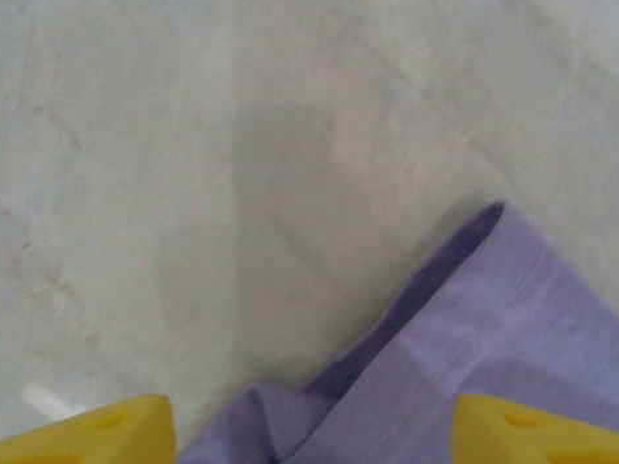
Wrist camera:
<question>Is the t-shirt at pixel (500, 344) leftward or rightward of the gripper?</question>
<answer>I'd say right.</answer>
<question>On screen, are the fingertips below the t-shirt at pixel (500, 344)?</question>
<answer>Yes.</answer>
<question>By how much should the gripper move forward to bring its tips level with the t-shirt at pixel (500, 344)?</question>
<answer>The t-shirt at pixel (500, 344) is 4.1 centimetres ahead.</answer>
